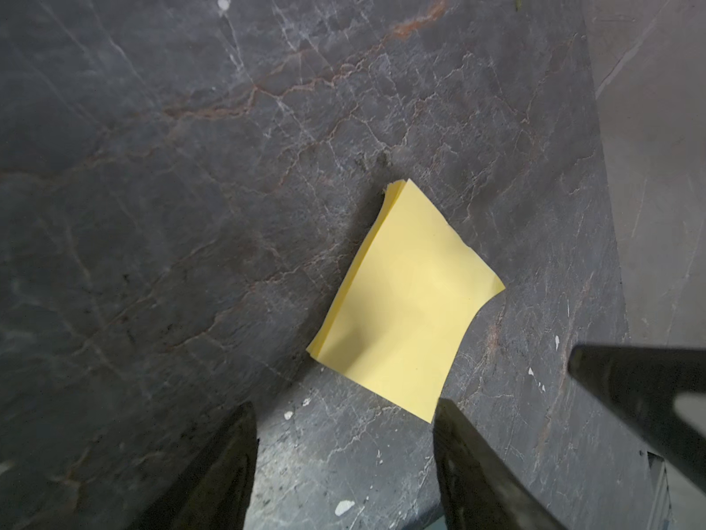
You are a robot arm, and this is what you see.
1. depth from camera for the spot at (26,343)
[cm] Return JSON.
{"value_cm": 6.6}
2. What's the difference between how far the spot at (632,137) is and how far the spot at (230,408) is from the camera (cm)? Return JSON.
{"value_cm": 25.1}
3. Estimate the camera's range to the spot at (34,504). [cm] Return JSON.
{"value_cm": 6.7}
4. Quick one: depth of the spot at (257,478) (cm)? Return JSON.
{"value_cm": 9.8}
